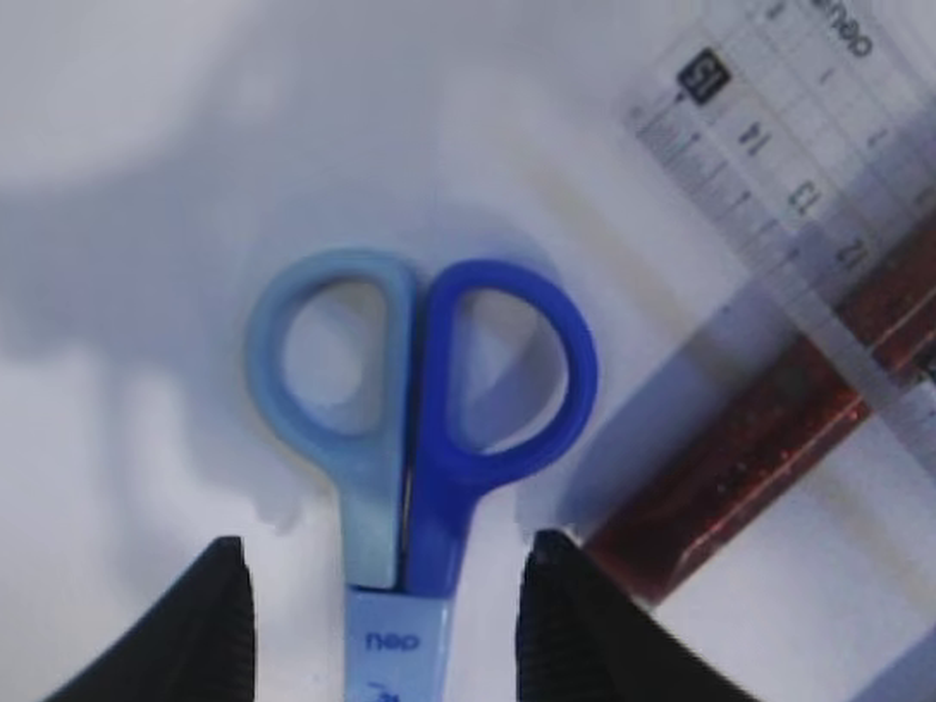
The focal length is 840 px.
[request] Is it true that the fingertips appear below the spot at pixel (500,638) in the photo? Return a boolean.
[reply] False.
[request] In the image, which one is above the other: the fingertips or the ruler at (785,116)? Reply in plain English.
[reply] In the image, the ruler at (785,116) is above the fingertips.
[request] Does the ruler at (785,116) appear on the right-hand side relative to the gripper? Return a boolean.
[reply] true
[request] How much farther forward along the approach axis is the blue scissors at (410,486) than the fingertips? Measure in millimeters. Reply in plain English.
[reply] Along the tool axis, the blue scissors at (410,486) sits beyond the tool tip by 15 mm.
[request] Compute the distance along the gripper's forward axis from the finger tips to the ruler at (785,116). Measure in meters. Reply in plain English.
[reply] The approach-axis offset between the TCP and the ruler at (785,116) is 0.011 m.
